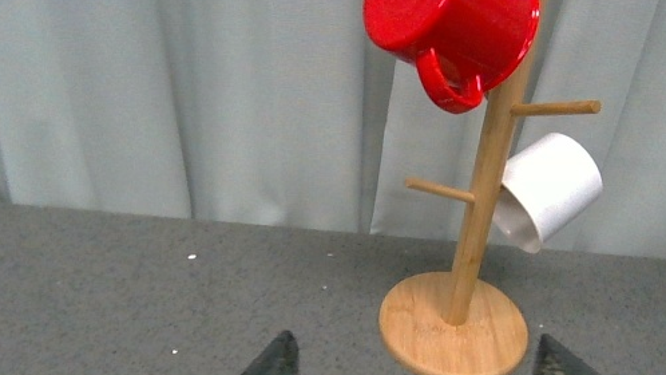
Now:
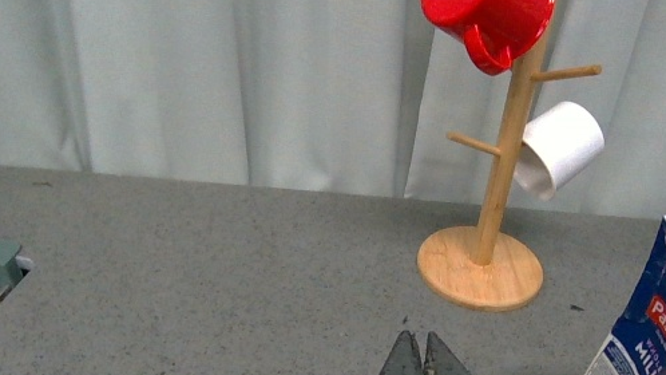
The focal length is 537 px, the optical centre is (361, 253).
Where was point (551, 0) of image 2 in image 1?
[536, 13]
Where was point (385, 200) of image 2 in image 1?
[348, 236]
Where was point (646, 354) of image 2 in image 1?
out of view
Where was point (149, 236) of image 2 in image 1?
[62, 287]
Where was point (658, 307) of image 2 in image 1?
out of view
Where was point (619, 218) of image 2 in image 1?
[618, 257]
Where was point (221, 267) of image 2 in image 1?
[142, 328]
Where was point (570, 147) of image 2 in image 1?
[559, 194]
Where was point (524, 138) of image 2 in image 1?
[504, 181]
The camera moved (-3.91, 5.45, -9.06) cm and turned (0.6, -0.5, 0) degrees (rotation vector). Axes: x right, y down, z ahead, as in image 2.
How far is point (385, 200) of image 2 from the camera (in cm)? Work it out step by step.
Match in image 1: (348, 236)
Lens distortion: small
With the camera's turn undone = (348, 236) rotated by (-0.6, 0.5, 0) degrees = (353, 242)
Shift in y = 242 - 200 = 42 px
Pixels from centre = 242 - 253 = -11 px
Depth = (focal length * move down - pixels from centre * move ahead) / shift = (537 * 5.45 - (-11) * (-9.06)) / 42 = (2926.65 - 99.66) / 42 = 2826.99 / 42 = 67.3 cm
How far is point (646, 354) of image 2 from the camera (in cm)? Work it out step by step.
Match in image 1: out of view, so can't triangulate
Estimated depth: about 30.7 cm
